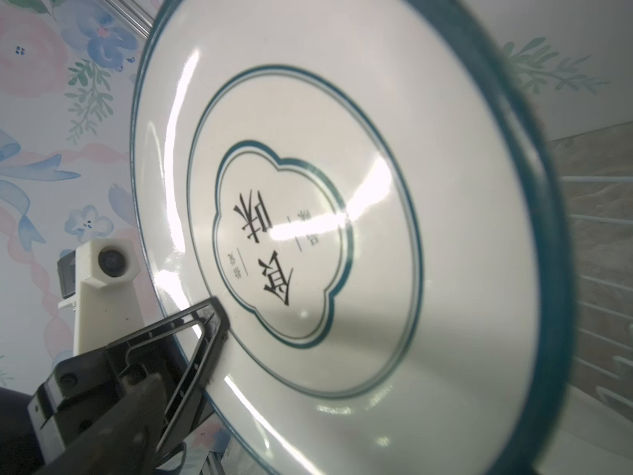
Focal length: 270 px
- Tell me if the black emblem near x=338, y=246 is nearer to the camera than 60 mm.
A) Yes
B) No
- B
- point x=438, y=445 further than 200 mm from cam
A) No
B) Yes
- A
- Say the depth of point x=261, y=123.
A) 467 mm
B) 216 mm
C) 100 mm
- C
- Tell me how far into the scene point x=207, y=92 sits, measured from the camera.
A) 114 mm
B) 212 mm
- A
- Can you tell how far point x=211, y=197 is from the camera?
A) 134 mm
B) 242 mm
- A
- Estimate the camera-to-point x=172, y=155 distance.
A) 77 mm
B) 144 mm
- B
